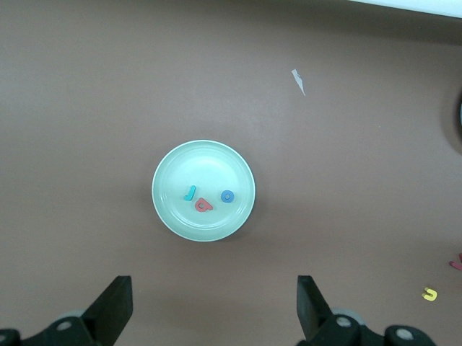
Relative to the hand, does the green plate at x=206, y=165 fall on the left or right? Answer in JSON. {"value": "left"}
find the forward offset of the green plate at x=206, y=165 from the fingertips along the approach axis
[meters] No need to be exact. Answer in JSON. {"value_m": 0.40}
